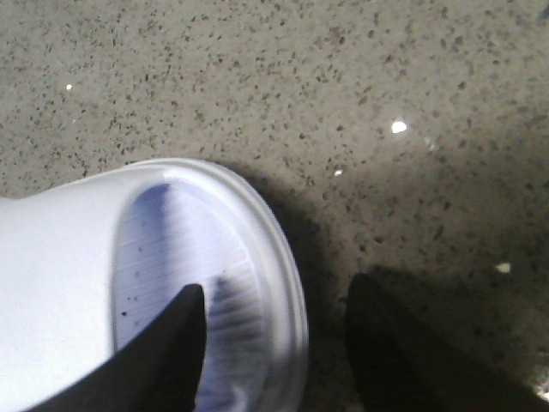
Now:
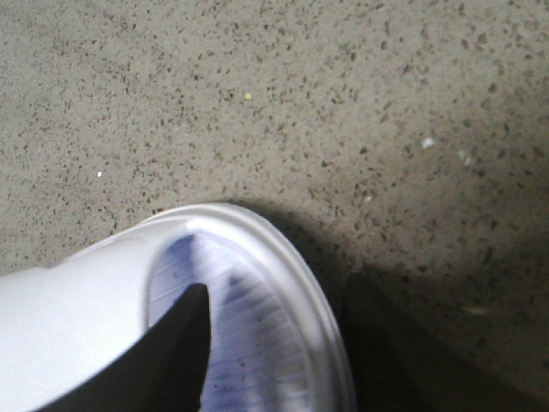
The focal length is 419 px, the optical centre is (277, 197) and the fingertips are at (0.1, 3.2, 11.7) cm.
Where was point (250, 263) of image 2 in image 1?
[225, 218]
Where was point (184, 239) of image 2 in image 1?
[158, 187]
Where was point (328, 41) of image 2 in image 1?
[321, 23]
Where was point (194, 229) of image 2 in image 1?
[171, 178]
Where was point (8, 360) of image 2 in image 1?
out of view
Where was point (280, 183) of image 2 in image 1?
[257, 149]
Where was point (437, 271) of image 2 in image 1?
[391, 243]
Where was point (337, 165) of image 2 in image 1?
[314, 138]
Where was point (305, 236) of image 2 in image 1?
[276, 201]
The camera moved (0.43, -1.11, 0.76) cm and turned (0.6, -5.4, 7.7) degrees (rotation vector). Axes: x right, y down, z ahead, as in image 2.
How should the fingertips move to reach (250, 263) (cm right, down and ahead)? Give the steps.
In image 1: (225, 218)
Lens distortion: small
Corrected for the turn = (225, 218) rotated by (-0.6, 5.4, -7.7) degrees = (268, 226)
Shift in y = 226 - 263 = -37 px
Pixels from centre = 226 - 197 = 29 px
Depth = (focal length * move down - pixels from centre * move ahead) / shift = (419 * (-1.11) - 29 * 0.76) / (-37) = (-465.09 - 22.04) / (-37) = -487.13 / (-37) = 13.2 cm
Right of the camera = (x - centre x) * depth / focal length = (250 - 277) * 13.2 / 419 = -0.9 cm
Down from the camera = (y - centre y) * depth / focal length = (263 - 197) * 13.2 / 419 = 2.1 cm
From the fingertips = (right, down, depth) - fingertips = (-0.9, 2.1, 13.2) - (0.1, 3.2, 11.7) = (-1.0, -1.1, 1.5) cm
Between the fingers? no
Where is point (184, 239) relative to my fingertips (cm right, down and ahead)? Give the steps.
In image 1: (158, 187)
Lens distortion: small
Corrected for the turn = (158, 187) rotated by (-0.6, 5.4, -7.7) degrees = (200, 205)
Shift in y = 205 - 239 = -34 px
Pixels from centre = 205 - 197 = 8 px
Depth = (focal length * move down - pixels from centre * move ahead) / shift = (419 * (-1.11) - 8 * 0.76) / (-34) = (-465.09 - 6.08) / (-34) = -471.17 / (-34) = 13.9 cm
Right of the camera = (x - centre x) * depth / focal length = (184 - 277) * 13.9 / 419 = -3.1 cm
Down from the camera = (y - centre y) * depth / focal length = (239 - 197) * 13.9 / 419 = 1.4 cm
From the fingertips = (right, down, depth) - fingertips = (-3.1, 1.4, 13.9) - (0.1, 3.2, 11.7) = (-3.2, -1.8, 2.2) cm
Between the fingers? no
